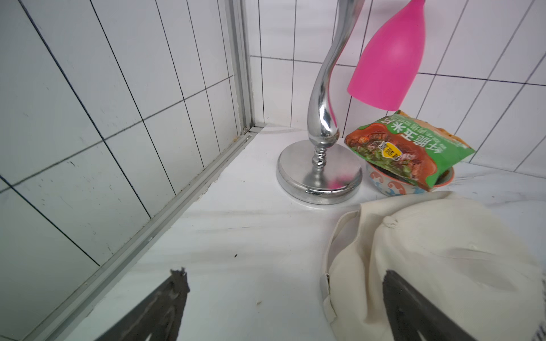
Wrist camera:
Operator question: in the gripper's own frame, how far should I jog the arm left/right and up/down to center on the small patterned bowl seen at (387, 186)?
Move 14.5 centimeters to the right and 4.8 centimeters down.
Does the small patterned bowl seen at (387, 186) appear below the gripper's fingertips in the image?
No.
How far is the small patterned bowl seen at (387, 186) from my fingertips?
I'd put it at 22.3 centimeters.
